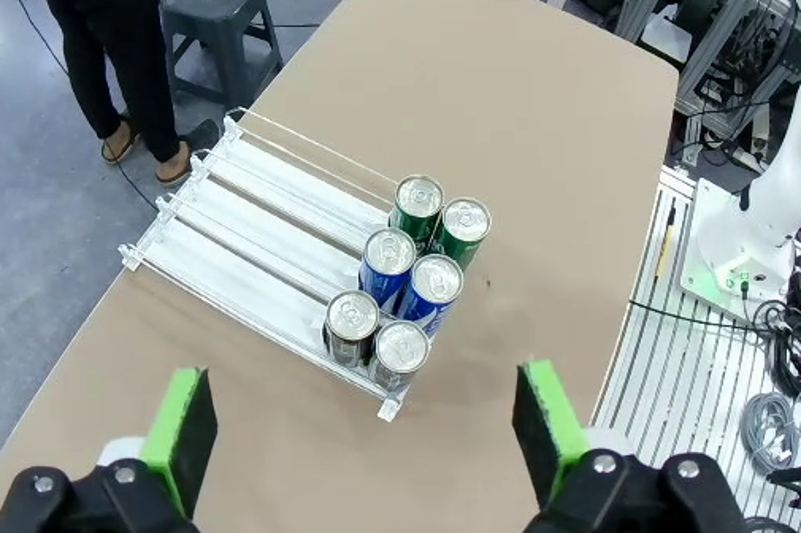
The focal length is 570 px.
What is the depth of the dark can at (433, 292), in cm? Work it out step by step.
Real span ≈ 4.5 cm
Endpoints: (411, 279), (451, 303)
Span in the image = sqrt((451 - 411)^2 + (303 - 279)^2) = 47 px
Depth = focal length * real span / span in the image = 570 * 4.5 / 47 = 54.6 cm
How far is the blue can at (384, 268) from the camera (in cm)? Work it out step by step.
Real span ≈ 4.8 cm
Endpoints: (361, 259), (407, 277)
Span in the image = sqrt((407 - 361)^2 + (277 - 259)^2) = 49 px
Depth = focal length * real span / span in the image = 570 * 4.8 / 49 = 55.8 cm
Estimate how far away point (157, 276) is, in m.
0.675
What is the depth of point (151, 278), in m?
0.675
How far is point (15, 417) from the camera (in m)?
1.337
